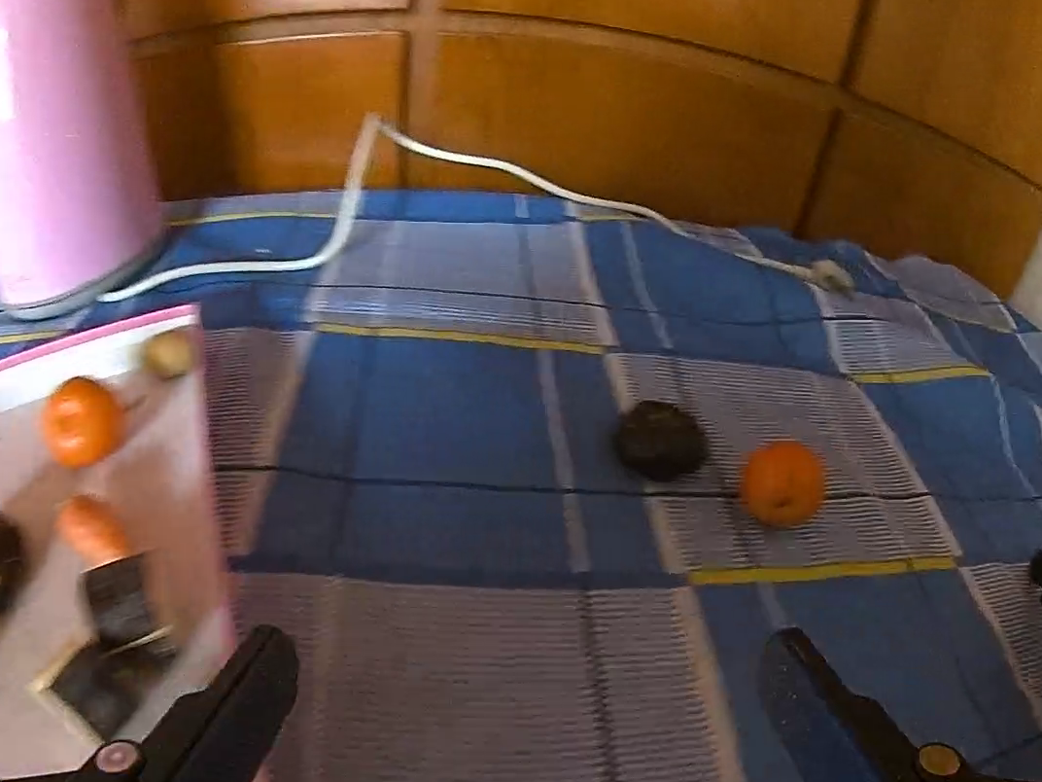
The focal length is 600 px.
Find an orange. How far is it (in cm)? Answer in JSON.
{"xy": [781, 478], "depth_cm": 24.3}
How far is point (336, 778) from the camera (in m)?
0.157
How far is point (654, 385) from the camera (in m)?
0.324
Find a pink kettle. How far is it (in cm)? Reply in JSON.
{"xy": [52, 174], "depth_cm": 25.1}
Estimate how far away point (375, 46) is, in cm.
39.0
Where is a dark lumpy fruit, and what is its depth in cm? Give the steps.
Location: (657, 438)
Opposite edges: (622, 418), (700, 466)
Size in pixels = √((700 − 622)² + (466 − 418)²) = 92 px
Actual size ≈ 4.2 cm
Depth = focal length × actual size ÷ size in pixels = 600 × 4.2 ÷ 92 = 27.4 cm
